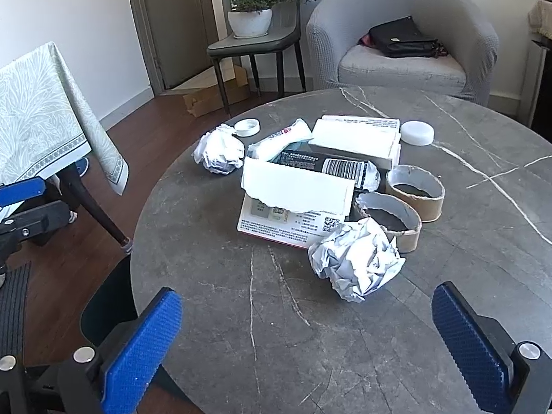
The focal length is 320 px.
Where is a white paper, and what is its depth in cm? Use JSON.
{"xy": [293, 189], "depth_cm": 20.3}
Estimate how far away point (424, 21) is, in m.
1.235
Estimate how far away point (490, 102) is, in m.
1.500
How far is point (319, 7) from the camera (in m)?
1.077
